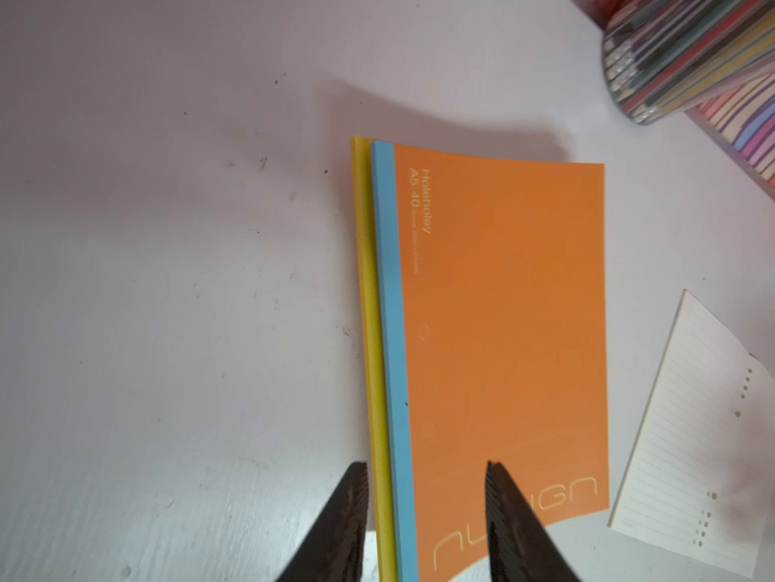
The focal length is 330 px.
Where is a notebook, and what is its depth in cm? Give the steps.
Location: (692, 503)
Opposite edges: (679, 553), (745, 349)
Apparent size = sqrt((745 - 679)^2 + (553 - 349)^2) = 214 px
True size: about 21.1 cm
Depth = focal length * true size / apparent size = 330 * 21.1 / 214 = 32.5 cm
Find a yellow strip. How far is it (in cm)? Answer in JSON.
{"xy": [360, 144], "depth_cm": 15.4}
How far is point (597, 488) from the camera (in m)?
0.225
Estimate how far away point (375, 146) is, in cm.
14.9
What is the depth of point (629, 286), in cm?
27.9
